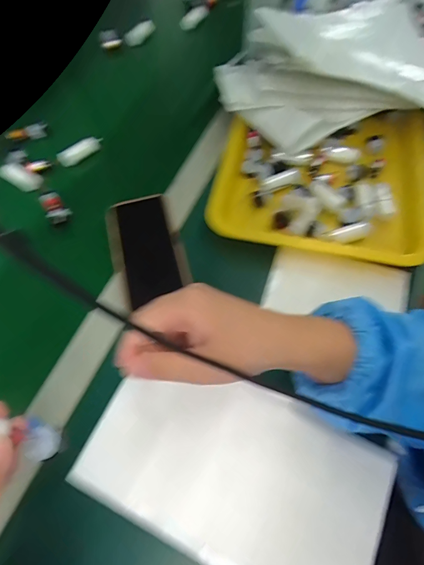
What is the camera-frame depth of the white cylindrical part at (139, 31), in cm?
66.4
